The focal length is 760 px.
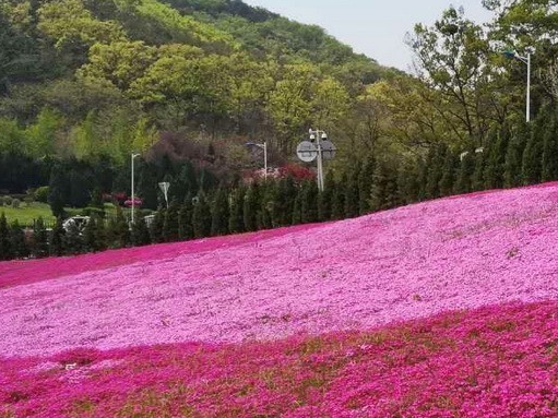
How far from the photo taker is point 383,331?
1031cm

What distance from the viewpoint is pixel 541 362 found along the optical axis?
7.15 metres

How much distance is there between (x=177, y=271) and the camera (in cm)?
2305

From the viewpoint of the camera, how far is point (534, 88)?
163ft

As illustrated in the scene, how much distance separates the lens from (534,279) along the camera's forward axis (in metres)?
11.1

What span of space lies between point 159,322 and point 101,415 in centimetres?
625

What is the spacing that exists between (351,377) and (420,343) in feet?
3.91

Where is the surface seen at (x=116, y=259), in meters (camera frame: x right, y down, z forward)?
(-5.99, 2.00, 30.31)

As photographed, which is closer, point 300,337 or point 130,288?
point 300,337

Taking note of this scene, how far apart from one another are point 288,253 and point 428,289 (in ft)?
30.8

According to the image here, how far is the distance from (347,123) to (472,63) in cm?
1708

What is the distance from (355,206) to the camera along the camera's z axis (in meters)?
35.4

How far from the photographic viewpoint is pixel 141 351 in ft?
42.6

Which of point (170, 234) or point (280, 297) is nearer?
point (280, 297)

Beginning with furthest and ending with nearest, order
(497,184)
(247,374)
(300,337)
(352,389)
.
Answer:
1. (497,184)
2. (300,337)
3. (247,374)
4. (352,389)

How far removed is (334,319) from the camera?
39.7 feet

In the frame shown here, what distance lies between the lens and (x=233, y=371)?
10.1 metres

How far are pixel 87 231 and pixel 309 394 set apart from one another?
39.5 metres

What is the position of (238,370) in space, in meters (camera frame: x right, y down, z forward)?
(-0.52, 2.13, 10.09)

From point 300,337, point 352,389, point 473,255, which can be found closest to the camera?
point 352,389

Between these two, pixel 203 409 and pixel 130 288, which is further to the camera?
pixel 130 288

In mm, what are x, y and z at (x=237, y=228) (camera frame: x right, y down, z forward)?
(-1999, 1083, 40242)

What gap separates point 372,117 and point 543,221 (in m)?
47.2
